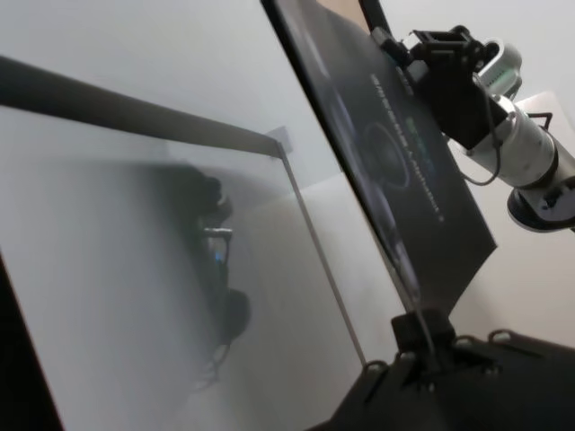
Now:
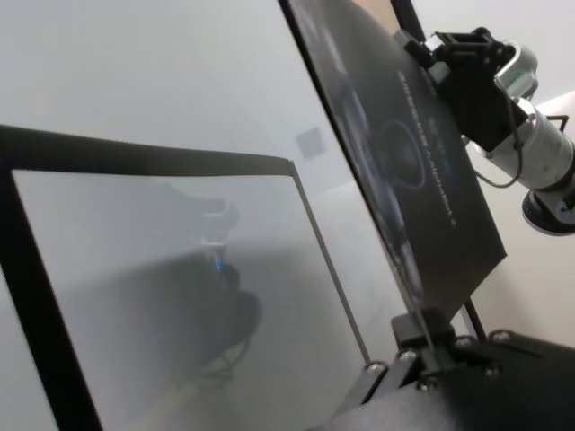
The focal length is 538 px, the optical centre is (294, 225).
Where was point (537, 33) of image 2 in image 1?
[504, 38]
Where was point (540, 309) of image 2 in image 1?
[511, 311]
